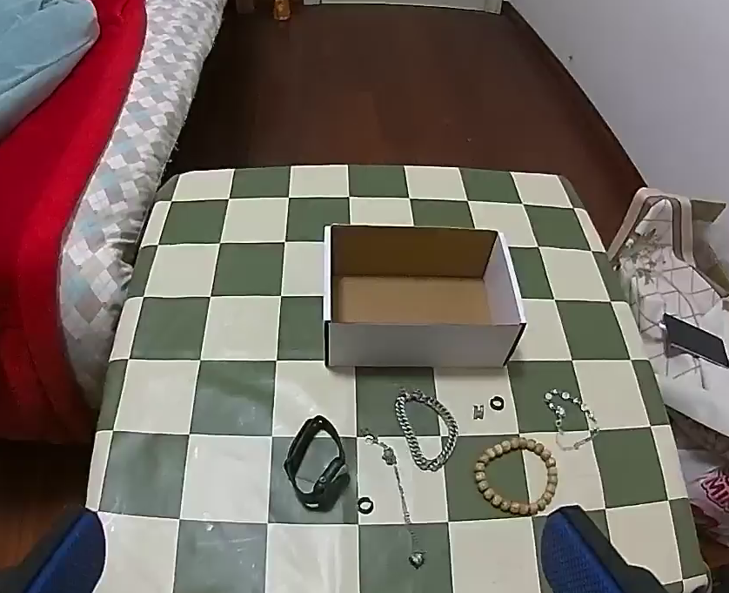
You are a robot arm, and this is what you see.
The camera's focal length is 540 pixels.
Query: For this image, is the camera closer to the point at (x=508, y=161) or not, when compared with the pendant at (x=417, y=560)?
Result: Nope
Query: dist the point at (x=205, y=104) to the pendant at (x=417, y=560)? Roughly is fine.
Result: About 158 centimeters
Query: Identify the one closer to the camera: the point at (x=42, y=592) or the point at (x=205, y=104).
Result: The point at (x=42, y=592)
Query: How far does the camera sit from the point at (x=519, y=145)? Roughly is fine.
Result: About 154 centimeters
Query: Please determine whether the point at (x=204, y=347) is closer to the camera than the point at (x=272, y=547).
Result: Nope
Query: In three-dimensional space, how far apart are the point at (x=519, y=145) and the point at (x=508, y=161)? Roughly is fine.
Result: About 11 centimeters
